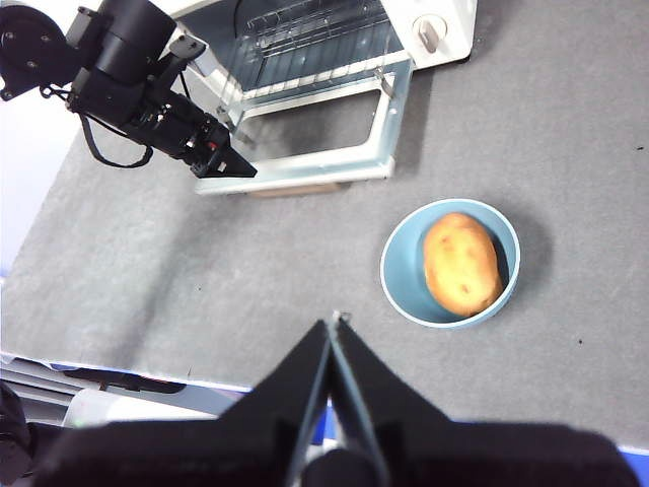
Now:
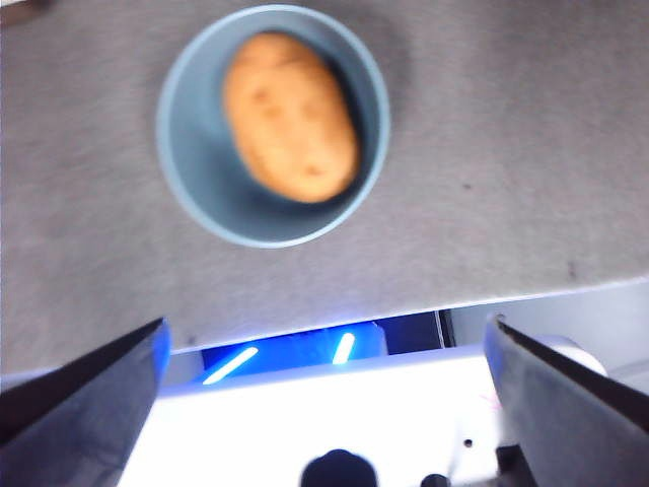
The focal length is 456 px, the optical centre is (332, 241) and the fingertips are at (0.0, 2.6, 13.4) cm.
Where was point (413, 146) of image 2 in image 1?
[543, 304]
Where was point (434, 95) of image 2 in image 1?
[564, 275]
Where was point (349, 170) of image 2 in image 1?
[488, 297]
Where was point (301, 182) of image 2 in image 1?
[455, 293]
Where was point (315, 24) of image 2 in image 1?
[488, 214]
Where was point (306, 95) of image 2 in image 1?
[471, 244]
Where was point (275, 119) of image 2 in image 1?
[449, 252]
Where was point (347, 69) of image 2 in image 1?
[503, 244]
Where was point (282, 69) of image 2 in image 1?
[461, 229]
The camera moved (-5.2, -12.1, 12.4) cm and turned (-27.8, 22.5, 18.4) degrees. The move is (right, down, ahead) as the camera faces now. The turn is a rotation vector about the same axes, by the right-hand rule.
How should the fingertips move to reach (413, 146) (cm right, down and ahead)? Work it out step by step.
Match in image 1: (543, 304)
Lens distortion: small
Without the rotation = (543, 304) rotated by (27.8, -22.5, -18.4) degrees = (331, 39)
Shift in y = 39 - 146 = -107 px
Pixels from centre = 39 - 241 = -202 px
Depth = (focal length · move down - pixels from centre · move ahead) / shift = (456 · (-12.1) - (-202) · 12.4) / (-107) = (-5517.6 - (-2504.8)) / (-107) = -3012.8 / (-107) = 28.2 cm
Right of the camera = (x - centre x) · depth / focal length = (413 - 332) · 28.2 / 456 = 5.0 cm
Down from the camera = (y - centre y) · depth / focal length = (146 - 241) · 28.2 / 456 = -5.9 cm
Offset = (right, down, depth) - fingertips = (5.0, -5.9, 28.2) - (0.0, 2.6, 13.4) = (5.0, -8.5, 14.8) cm
Would closing now pinch that exact spot? no
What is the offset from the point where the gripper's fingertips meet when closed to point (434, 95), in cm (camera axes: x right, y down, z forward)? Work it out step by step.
Match in image 1: (564, 275)
Lens distortion: small
Without the rotation = (564, 275) rotated by (27.8, -22.5, -18.4) degrees = (344, 3)
Shift in y = 3 - 95 = -92 px
Pixels from centre = 3 - 241 = -238 px
Depth = (focal length · move down - pixels from centre · move ahead) / shift = (456 · (-12.1) - (-238) · 12.4) / (-92) = (-5517.6 - (-2951.2)) / (-92) = -2566.4 / (-92) = 27.9 cm
Right of the camera = (x - centre x) · depth / focal length = (434 - 332) · 27.9 / 456 = 6.2 cm
Down from the camera = (y - centre y) · depth / focal length = (95 - 241) · 27.9 / 456 = -8.9 cm
Offset = (right, down, depth) - fingertips = (6.2, -8.9, 27.9) - (0.0, 2.6, 13.4) = (6.2, -11.5, 14.5) cm
Would closing now pinch that exact spot? no
